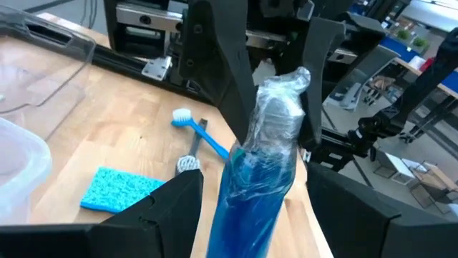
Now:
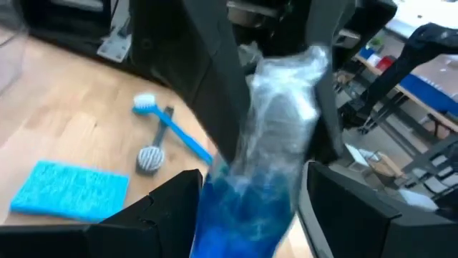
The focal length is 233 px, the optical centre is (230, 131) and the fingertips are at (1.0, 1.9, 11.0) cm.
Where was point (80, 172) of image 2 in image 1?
[131, 177]
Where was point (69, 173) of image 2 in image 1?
[122, 177]
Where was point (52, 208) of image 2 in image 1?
[110, 206]
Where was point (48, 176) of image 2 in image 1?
[107, 180]
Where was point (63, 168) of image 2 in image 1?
[117, 173]
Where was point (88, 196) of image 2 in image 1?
[137, 197]
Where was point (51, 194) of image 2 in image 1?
[110, 195]
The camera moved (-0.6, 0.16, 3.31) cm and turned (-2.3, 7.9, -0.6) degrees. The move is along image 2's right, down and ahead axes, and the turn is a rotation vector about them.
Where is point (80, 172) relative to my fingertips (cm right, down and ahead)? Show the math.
In image 1: (131, 177)
Lens distortion: small, but there's too little parallax to triangulate reliably
Depth by eye ≈ 28.1 cm
Right of the camera ≈ -18.4 cm
Down from the camera ≈ 5.0 cm
From the fingertips = (right, down, depth) - fingertips = (-18.4, 5.0, 28.1) - (1.0, 1.9, 11.0) = (-19.4, 3.1, 17.1) cm
Between the fingers? no
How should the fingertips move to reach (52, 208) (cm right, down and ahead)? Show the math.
In image 1: (110, 206)
Lens distortion: small, but there's too little parallax to triangulate reliably
Depth by eye ≈ 24.1 cm
Right of the camera ≈ -18.7 cm
Down from the camera ≈ 8.2 cm
From the fingertips = (right, down, depth) - fingertips = (-18.7, 8.2, 24.1) - (1.0, 1.9, 11.0) = (-19.7, 6.3, 13.1) cm
Between the fingers? no
